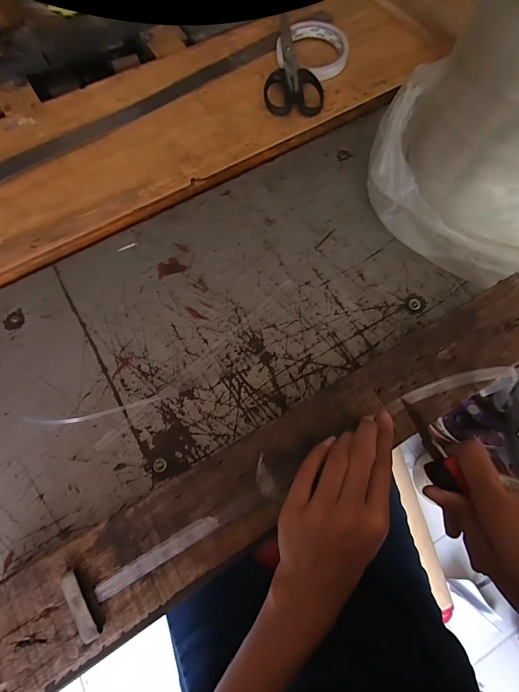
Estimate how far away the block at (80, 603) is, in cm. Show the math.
Edge pixels: (66, 572), (93, 641)
Actual span: about 4.9 cm
Span in pixels = sqrt((93 - 66)^2 + (641 - 572)^2) = 74 px
Focal length: about 330 px
Distance = focal length * actual span / span in pixels = 330 * 4.9 / 74 = 21.9 cm
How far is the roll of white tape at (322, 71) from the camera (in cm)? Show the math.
Edge pixels: (276, 51), (349, 51)
Actual span: about 9.9 cm
Span in pixels = 349 - 276 = 73 px
Distance = focal length * actual span / span in pixels = 330 * 9.9 / 73 = 44.8 cm
